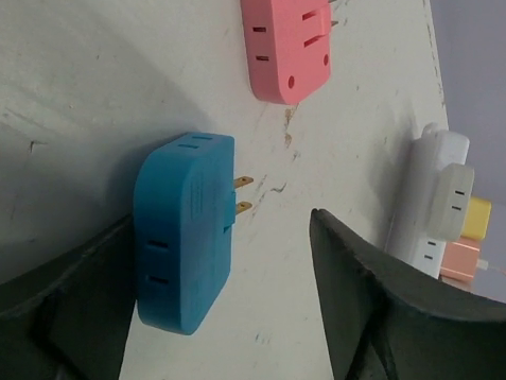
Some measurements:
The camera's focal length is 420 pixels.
What about the pink plug located at <288, 21>, within 0.042 metres of the jaw tips?
=> no
Which of the blue plug located at <186, 206> and the white multi-hole adapter located at <429, 220> sits nearer to my fingertips?
=> blue plug
